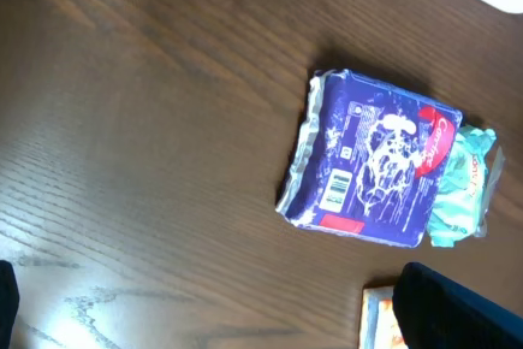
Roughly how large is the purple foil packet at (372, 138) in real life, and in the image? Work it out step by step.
True span ~ 12.4 cm
Endpoints: (341, 235), (390, 86)
Apparent span = sqrt((390 - 341)**2 + (235 - 86)**2) = 157 px
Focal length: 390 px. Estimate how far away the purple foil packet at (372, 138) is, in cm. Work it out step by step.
Distance = focal length * true span / apparent span = 390 * 12.4 / 157 = 30.8 cm
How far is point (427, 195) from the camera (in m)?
0.324
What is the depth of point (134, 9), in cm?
30.7
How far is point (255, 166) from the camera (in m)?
0.347
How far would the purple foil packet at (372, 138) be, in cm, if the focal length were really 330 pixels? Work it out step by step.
Distance = focal length * true span / apparent span = 330 * 12.4 / 157 = 26.1 cm
